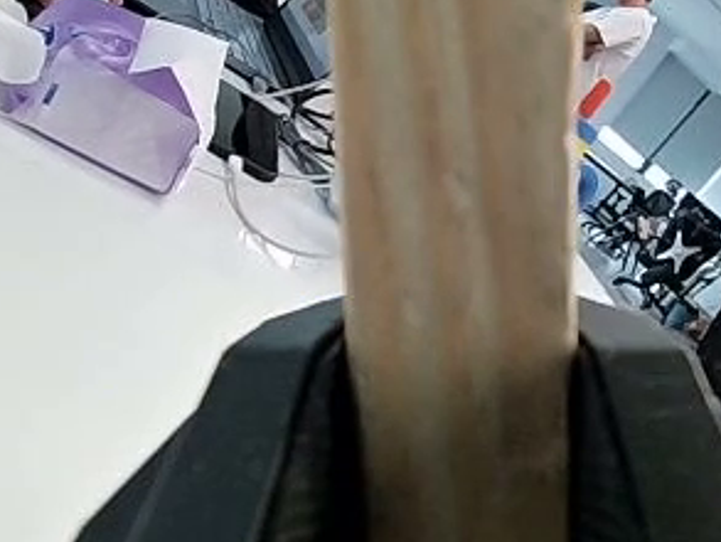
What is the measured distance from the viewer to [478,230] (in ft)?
0.227

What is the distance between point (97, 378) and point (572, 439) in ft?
0.923

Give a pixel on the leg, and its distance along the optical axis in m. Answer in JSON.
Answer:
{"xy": [446, 112], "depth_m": 0.068}

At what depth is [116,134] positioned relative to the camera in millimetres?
475

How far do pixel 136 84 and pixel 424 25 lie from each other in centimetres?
43.0

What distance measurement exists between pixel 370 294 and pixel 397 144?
0.015 metres

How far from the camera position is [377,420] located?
0.075 metres

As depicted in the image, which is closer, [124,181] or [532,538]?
[532,538]

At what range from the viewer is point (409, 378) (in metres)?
0.073

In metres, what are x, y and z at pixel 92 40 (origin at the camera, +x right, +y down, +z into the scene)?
(-0.156, -0.135, 0.461)

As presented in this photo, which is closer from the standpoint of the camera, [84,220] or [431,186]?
[431,186]

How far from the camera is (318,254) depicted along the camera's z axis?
0.597 metres

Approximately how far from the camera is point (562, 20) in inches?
2.59

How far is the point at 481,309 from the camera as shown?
0.071m

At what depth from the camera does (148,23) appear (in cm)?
52.5

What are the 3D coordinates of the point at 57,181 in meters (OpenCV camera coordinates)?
(-0.165, -0.050, 0.435)

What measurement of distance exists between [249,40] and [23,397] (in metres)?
0.831

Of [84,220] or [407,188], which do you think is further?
[84,220]
